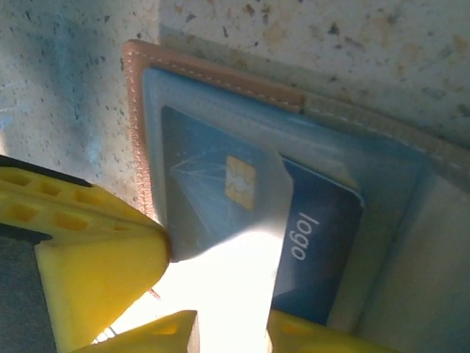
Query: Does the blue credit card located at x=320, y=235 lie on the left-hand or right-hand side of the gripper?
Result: right
